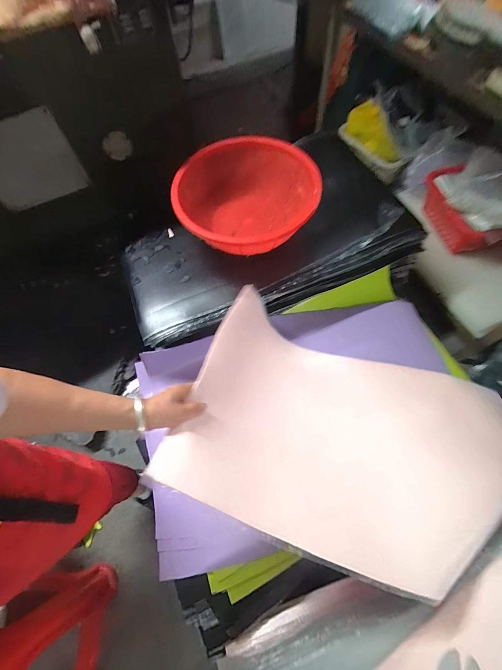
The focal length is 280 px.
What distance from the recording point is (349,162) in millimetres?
1173

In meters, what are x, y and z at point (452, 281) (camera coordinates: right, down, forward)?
(0.749, -0.199, 1.048)

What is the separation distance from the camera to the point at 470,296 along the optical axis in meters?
1.03

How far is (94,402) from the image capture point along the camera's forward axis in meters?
0.38

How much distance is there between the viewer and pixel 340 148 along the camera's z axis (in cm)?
111.6

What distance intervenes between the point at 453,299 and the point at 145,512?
1.32 metres

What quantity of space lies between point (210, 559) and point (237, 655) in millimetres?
180

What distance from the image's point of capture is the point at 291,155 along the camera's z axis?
2.806ft

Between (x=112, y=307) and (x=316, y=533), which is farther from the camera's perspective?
(x=112, y=307)

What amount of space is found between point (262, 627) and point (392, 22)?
1612 mm

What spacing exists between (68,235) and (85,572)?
1262 mm

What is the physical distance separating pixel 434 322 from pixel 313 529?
2.876 ft

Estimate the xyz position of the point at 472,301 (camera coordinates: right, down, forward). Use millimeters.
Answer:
(803, -123, 1024)

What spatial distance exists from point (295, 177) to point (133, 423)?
81.7 centimetres

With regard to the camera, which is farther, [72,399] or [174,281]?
[174,281]

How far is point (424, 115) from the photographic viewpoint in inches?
49.61

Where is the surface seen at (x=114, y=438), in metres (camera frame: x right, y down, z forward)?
(-0.508, 0.383, 1.050)

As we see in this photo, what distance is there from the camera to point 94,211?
113.2 centimetres

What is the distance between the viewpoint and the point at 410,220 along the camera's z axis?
0.84 metres

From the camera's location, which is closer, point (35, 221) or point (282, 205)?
point (282, 205)

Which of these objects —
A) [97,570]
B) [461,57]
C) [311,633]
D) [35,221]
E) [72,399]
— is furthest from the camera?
[35,221]

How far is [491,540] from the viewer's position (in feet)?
1.98

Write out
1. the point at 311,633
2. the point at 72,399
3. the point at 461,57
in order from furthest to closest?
1. the point at 461,57
2. the point at 311,633
3. the point at 72,399
